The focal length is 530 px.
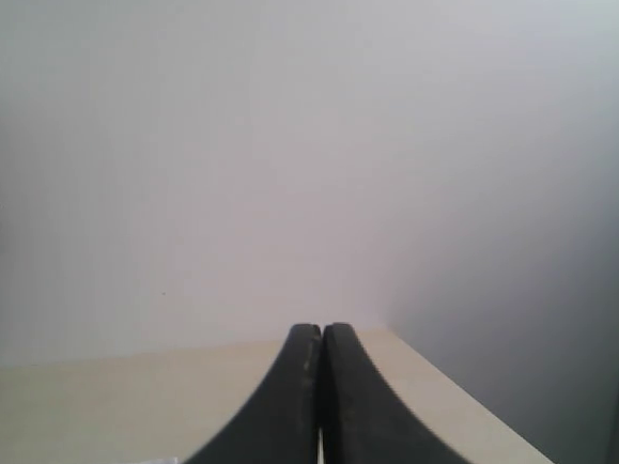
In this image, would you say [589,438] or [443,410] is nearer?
[443,410]

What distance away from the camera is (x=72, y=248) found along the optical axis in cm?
64.0

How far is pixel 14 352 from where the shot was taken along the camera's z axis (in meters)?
0.652

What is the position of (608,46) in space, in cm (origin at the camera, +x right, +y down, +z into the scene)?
(45.2, -28.1, 78.7)

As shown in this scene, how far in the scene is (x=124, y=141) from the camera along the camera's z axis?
624 mm

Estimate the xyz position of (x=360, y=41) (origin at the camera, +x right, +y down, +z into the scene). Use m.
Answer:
(0.066, -0.247, 0.675)

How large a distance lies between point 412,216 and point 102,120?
1.424 feet

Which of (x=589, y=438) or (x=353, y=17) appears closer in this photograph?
(x=353, y=17)

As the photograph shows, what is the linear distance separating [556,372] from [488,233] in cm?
31.8

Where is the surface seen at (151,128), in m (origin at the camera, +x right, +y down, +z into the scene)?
(-0.188, -0.123, 0.629)

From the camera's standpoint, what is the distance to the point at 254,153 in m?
0.674

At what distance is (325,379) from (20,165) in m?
0.606

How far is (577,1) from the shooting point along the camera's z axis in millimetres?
752

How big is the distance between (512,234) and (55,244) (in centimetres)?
65.3

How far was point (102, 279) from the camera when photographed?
660 millimetres

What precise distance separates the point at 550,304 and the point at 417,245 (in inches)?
11.28

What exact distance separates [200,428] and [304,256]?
0.889 feet

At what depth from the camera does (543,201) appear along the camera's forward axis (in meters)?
0.832

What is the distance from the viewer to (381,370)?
0.691m

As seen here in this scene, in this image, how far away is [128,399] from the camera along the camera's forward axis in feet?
1.947

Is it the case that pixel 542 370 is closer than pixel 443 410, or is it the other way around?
pixel 443 410
